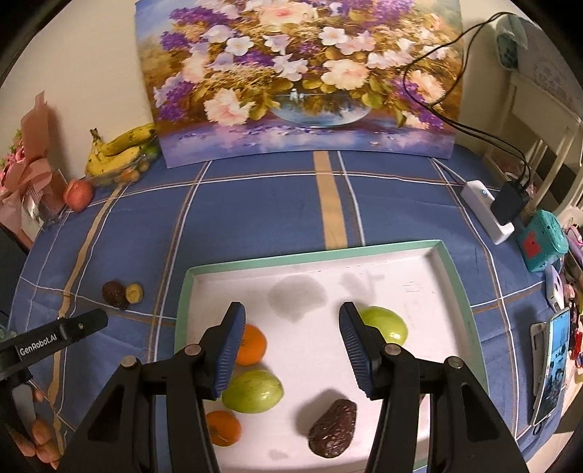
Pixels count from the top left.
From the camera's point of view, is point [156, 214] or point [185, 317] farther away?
point [156, 214]
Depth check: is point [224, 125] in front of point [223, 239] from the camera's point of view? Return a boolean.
false
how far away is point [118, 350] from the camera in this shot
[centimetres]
19.3 cm
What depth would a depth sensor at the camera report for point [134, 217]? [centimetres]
31.2 cm
